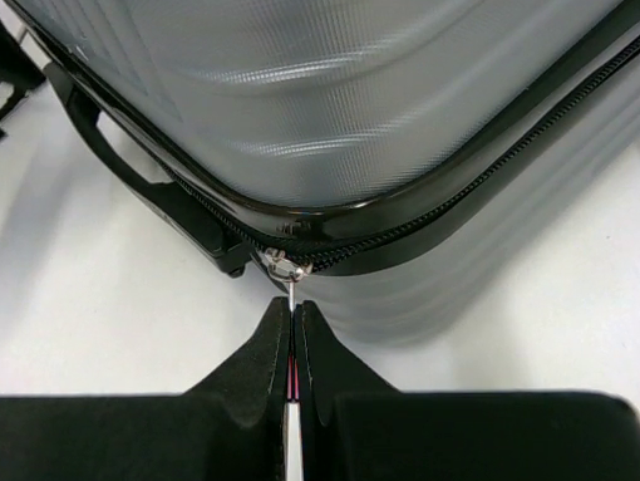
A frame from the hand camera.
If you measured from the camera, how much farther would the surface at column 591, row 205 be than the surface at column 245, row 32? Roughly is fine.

My estimate is 17 centimetres.

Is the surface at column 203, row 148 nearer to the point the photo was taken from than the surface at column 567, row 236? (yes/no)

Yes.

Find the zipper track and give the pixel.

column 493, row 176

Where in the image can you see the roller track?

The camera can't see the roller track from here.

